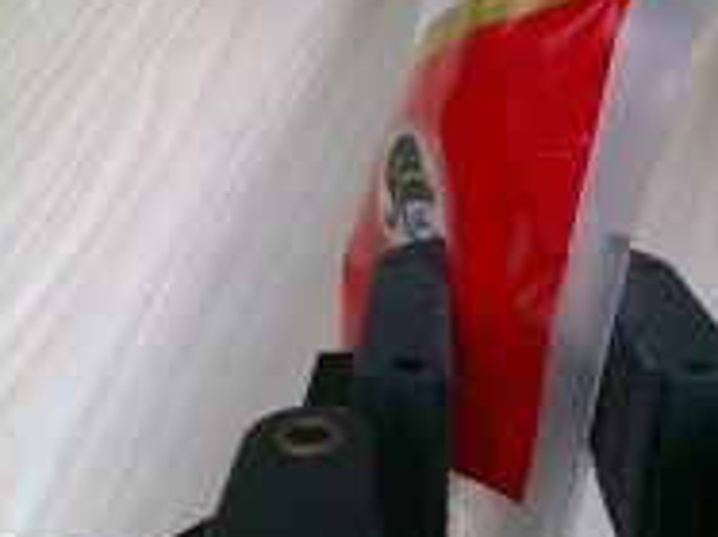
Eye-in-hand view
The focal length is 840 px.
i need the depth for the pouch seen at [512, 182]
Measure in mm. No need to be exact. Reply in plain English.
I'd say 97 millimeters.
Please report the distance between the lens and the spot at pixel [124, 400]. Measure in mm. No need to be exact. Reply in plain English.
About 259 millimeters.
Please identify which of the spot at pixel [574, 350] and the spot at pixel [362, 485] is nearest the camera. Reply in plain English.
the spot at pixel [362, 485]
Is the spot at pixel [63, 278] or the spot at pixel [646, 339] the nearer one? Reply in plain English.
the spot at pixel [646, 339]
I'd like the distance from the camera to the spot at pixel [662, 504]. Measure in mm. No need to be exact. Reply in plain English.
It's roughly 81 millimeters from the lens.
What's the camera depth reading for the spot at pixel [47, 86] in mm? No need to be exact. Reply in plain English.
Its depth is about 304 millimeters.
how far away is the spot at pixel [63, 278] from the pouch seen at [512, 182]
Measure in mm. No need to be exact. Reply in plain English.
It comes to 210 millimeters.
